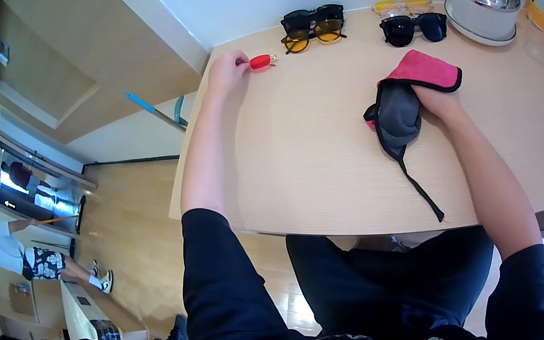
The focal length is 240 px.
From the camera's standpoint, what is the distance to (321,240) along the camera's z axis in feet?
2.339

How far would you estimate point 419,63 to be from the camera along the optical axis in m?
0.268

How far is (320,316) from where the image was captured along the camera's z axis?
0.548m

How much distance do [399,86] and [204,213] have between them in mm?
341

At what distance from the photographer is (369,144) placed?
33.9 cm

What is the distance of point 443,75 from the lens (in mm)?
244

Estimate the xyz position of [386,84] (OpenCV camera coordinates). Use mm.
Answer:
(182, -135, 328)

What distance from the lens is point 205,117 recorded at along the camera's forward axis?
0.400 metres

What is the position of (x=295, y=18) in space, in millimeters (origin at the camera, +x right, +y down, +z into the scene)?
(44, -339, 451)

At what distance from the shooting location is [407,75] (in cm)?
28.3

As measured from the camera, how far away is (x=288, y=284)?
3.580ft

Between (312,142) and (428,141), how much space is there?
0.620ft

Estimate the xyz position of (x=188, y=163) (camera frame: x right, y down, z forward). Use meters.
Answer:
(-0.133, -0.009, 0.357)

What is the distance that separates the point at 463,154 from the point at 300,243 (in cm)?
53.4

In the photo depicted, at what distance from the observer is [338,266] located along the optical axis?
0.604m
